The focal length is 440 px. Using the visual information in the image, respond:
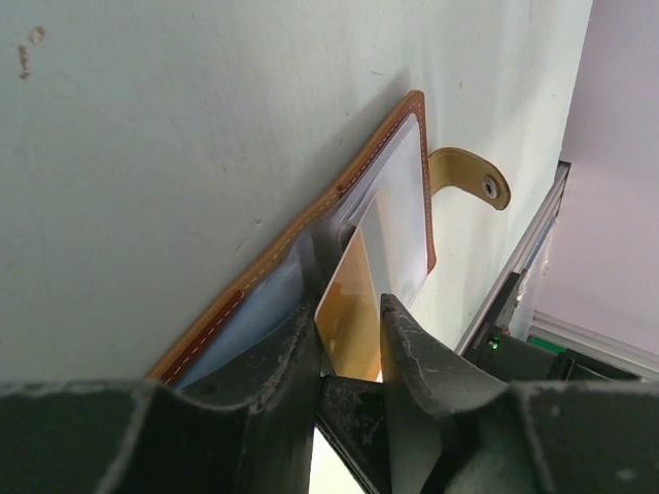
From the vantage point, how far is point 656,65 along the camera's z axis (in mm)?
449

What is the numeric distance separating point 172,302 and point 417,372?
58 mm

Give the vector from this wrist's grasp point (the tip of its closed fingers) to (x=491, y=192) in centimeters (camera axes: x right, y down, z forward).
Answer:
(6.1, -4.1, 3.1)

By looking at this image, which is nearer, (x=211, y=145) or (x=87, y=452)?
(x=87, y=452)

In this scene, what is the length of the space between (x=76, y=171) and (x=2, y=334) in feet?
0.098

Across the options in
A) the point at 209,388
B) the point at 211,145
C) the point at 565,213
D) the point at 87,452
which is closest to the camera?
the point at 87,452

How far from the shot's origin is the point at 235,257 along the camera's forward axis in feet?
0.378

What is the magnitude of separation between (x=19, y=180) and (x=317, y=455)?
0.546 ft

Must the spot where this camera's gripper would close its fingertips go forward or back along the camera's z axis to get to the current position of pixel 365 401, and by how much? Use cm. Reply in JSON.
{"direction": "back", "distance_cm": 2.0}

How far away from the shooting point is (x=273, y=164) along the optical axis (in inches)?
4.57

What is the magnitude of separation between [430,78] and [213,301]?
0.402 ft

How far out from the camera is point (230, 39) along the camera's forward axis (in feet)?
0.308

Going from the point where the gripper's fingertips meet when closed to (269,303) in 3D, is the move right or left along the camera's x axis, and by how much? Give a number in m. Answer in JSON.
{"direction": "left", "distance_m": 0.023}

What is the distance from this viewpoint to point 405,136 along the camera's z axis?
15.4cm

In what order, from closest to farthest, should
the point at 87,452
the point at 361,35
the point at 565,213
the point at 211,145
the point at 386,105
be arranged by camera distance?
the point at 87,452
the point at 211,145
the point at 361,35
the point at 386,105
the point at 565,213

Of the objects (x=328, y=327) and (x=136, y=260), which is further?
(x=328, y=327)

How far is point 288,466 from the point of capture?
7.6 centimetres

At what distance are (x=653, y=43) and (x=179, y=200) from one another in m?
0.543

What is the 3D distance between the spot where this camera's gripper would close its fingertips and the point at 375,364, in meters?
0.032

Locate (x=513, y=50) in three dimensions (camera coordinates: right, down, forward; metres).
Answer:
(0.106, -0.113, 0.248)

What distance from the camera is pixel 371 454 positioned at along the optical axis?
0.120 meters

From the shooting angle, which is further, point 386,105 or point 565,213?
point 565,213

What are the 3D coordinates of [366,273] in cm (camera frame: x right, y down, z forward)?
(1.3, 0.9, 15.2)

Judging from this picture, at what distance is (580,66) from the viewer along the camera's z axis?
493 millimetres

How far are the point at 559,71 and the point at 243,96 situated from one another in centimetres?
35.5

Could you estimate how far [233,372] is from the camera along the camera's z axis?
8.2cm

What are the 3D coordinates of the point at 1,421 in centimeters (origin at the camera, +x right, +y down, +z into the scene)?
(-2.3, 1.3, 3.3)
